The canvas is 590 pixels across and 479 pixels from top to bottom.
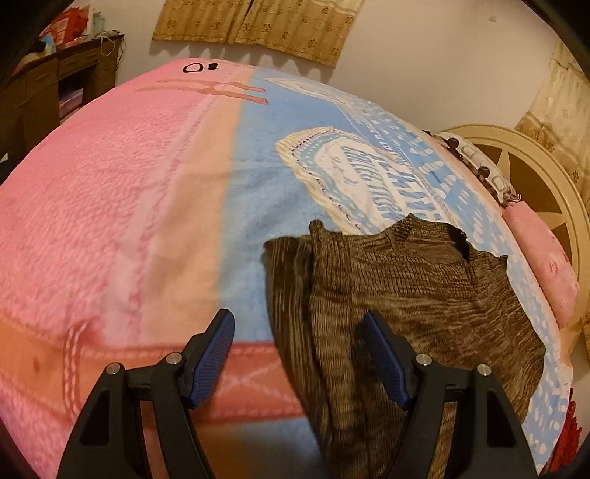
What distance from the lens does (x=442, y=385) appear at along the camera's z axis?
5.4 centimetres

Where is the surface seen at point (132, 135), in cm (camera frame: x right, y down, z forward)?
(-17.8, -12.8, 17.2)

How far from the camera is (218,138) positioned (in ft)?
0.703

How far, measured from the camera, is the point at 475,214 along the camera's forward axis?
422 mm

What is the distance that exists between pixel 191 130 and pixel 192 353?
0.237 meters

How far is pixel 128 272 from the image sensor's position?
100 mm

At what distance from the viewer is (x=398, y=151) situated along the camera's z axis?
45.2cm

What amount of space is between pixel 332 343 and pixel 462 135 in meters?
1.979

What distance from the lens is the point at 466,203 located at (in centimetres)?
43.9

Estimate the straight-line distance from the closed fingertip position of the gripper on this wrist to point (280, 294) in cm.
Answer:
1.6

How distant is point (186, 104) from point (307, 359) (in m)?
0.364

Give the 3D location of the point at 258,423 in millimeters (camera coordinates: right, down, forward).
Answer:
(-19, 82, 86)

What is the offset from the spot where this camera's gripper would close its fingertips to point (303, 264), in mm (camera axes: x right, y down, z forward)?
(4, -29, 1)

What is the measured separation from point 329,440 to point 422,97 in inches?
101.31

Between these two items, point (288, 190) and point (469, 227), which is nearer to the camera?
point (288, 190)

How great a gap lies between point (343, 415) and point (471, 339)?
0.146m

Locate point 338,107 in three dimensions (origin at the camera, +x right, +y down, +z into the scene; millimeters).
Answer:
(118, -419, 543)

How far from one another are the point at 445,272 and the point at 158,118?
373mm

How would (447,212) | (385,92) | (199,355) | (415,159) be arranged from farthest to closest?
(385,92) > (415,159) > (447,212) > (199,355)

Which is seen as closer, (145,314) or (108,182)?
(145,314)

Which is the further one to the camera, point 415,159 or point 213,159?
point 415,159

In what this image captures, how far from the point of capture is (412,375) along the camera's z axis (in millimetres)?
65

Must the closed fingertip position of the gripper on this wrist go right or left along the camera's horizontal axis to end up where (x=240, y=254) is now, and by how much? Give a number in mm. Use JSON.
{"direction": "left", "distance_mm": 35}

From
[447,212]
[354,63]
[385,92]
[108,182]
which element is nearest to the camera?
[108,182]

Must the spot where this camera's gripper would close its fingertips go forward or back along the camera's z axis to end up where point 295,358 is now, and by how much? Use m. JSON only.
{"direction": "back", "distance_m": 0.022}

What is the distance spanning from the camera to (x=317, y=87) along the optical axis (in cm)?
71.2

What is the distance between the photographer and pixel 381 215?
0.761 feet
